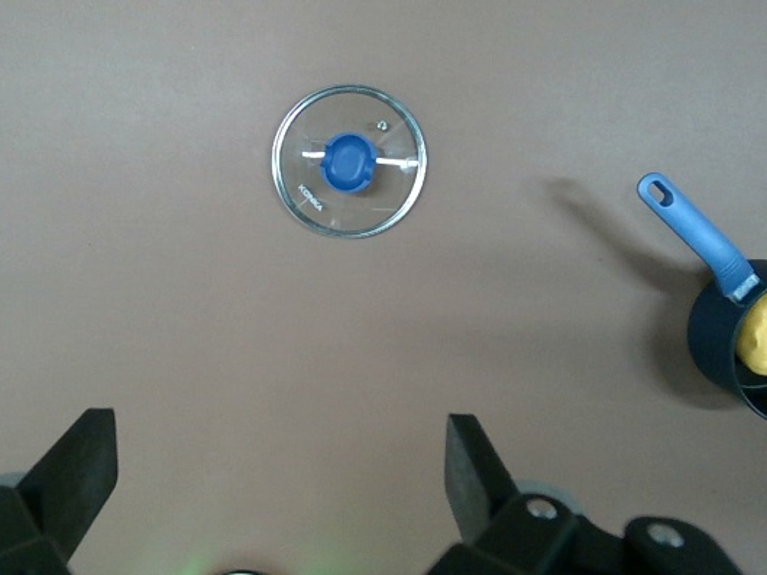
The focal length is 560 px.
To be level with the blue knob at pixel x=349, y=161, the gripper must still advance 0.43 m.
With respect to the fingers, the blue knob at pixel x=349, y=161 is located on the right.
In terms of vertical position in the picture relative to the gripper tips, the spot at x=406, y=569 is further down.
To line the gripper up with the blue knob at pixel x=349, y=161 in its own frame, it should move 0.04 m to the right and 0.10 m up.
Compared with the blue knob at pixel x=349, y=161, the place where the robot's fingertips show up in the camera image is lower.
